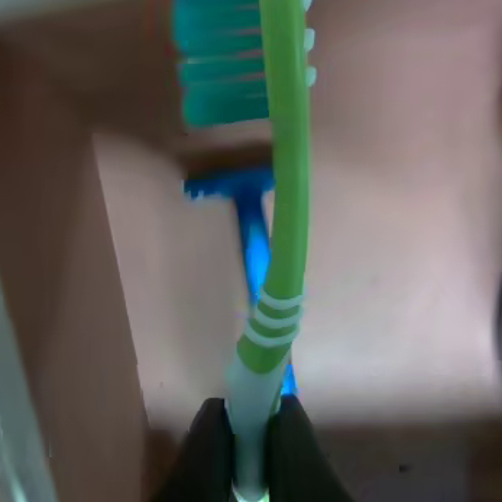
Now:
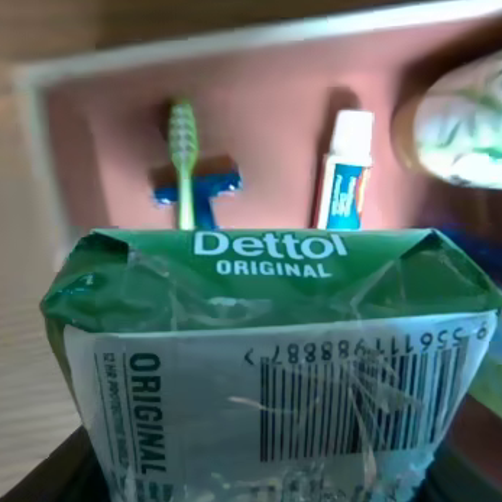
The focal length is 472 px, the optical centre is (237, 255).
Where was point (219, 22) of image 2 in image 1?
out of view
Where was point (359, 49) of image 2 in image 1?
out of view
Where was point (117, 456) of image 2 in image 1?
on the gripper
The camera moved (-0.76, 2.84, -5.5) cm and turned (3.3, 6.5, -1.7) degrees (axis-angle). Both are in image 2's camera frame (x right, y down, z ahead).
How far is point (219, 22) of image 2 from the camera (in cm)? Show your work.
Match in image 1: out of view, so can't triangulate
Depth ≈ 20.9 cm
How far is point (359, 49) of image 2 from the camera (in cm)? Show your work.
Match in image 1: out of view, so can't triangulate
Depth ≈ 21.8 cm
